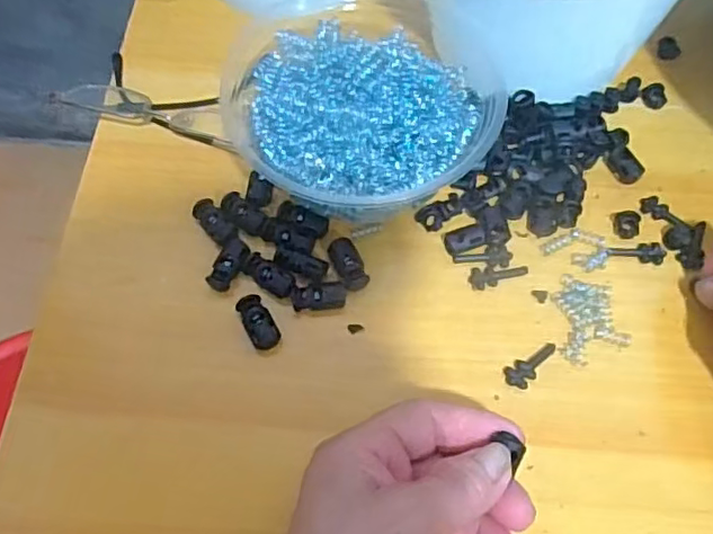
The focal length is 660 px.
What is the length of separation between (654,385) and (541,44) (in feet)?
0.599

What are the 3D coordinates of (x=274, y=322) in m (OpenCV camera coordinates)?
(-0.041, 0.027, 0.325)

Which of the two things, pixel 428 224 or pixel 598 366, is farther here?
pixel 428 224

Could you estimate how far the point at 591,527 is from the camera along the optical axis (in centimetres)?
28.6

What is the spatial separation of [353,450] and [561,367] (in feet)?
0.414

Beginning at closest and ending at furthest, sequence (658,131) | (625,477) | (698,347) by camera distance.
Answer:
(625,477)
(698,347)
(658,131)

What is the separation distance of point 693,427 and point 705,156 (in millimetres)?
160

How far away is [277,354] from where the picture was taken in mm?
325

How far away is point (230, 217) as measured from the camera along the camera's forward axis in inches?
13.69

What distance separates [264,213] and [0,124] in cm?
84.5

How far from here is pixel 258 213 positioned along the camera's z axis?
0.350 meters

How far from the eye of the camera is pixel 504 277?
33.8cm

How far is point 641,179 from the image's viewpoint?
14.59 inches

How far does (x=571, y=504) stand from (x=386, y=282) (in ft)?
0.437

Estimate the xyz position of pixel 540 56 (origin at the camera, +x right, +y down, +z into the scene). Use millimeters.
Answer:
(99, -113, 355)

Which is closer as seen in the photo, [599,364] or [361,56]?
[599,364]

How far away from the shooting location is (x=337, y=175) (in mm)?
315

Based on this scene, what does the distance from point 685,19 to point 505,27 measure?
0.141 meters

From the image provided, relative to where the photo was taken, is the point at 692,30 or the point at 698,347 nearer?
the point at 698,347

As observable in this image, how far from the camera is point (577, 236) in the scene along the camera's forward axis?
34.9 cm

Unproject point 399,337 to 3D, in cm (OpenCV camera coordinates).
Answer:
(2.1, 3.5, 32.6)

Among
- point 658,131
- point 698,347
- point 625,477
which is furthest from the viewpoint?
point 658,131

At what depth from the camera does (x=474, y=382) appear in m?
0.316
